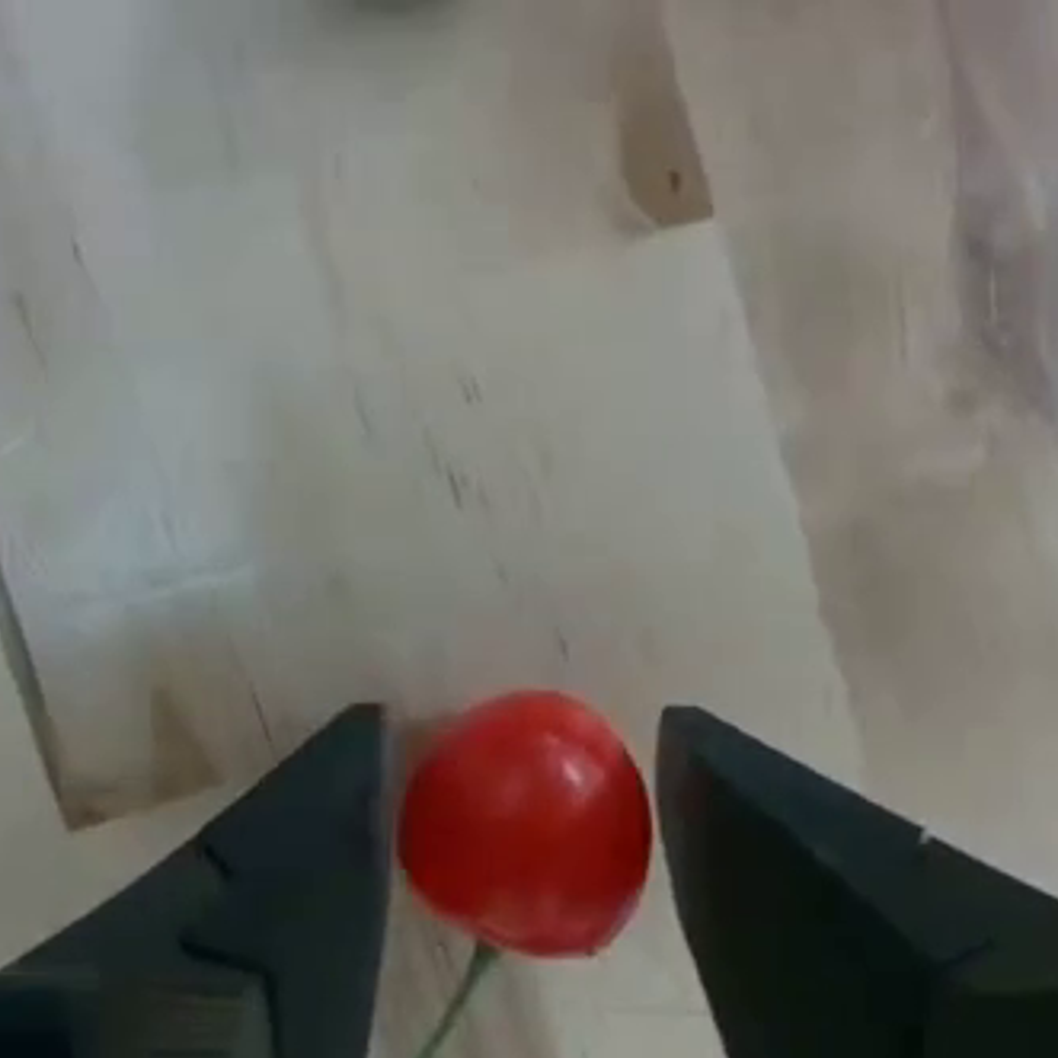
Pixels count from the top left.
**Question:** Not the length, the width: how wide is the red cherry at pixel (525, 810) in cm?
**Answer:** 2.6 cm

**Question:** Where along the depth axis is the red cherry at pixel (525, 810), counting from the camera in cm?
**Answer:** 10.3 cm

